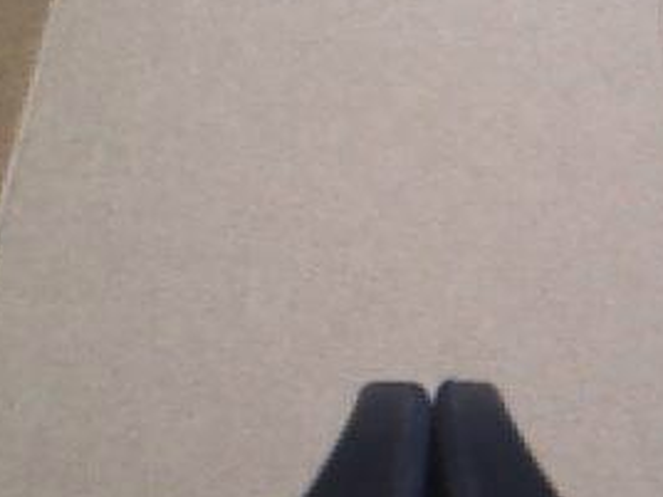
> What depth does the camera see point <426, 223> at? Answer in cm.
30.7
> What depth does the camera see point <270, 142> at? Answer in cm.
32.0
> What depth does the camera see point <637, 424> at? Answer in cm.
28.2
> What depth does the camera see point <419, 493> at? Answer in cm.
9.8
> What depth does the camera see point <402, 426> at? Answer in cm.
10.8
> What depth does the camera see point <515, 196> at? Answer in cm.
31.2
